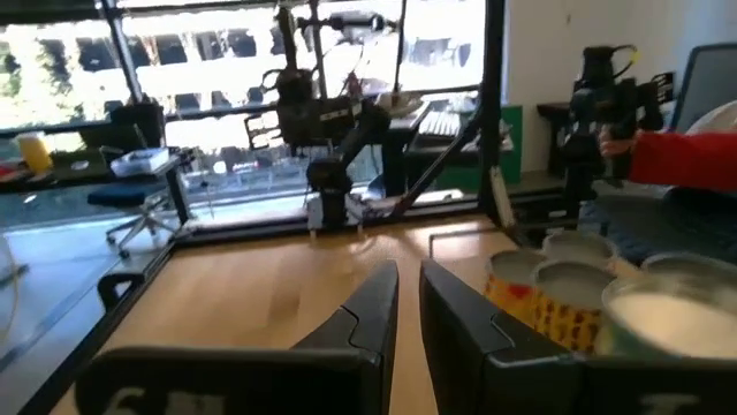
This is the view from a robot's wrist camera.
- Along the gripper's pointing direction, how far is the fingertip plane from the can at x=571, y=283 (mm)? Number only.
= 142
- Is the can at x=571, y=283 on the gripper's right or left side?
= right
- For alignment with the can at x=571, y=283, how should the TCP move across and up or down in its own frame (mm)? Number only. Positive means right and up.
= [136, -87]
